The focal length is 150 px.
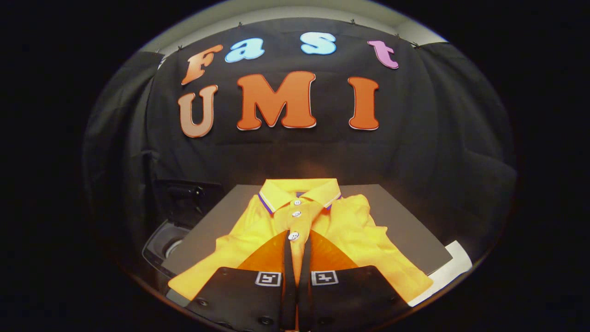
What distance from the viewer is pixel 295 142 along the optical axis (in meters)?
0.714

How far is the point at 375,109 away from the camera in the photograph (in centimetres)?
64.2

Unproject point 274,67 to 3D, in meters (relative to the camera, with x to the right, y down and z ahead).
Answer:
(-0.120, -0.609, 0.580)

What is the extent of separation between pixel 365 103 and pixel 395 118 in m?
0.199

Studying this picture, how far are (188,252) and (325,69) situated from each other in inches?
35.53

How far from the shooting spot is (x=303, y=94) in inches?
24.79

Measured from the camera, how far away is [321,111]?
659 mm

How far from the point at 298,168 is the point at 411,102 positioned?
818 millimetres

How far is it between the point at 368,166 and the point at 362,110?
13.23 inches

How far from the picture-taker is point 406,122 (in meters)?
0.653

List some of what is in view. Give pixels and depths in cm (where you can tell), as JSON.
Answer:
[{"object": "yellow shirt", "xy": [295, 230]}, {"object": "grey table", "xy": [405, 230], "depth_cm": 19.9}]

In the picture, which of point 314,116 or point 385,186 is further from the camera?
point 385,186

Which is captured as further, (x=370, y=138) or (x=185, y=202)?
(x=370, y=138)

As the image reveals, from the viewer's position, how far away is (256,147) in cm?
72.6

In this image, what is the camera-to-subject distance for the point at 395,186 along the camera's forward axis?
2.587ft

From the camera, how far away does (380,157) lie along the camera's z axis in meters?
0.728

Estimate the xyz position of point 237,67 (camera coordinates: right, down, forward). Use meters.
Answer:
(-0.335, -0.652, 0.576)

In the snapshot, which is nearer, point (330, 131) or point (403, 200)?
point (330, 131)
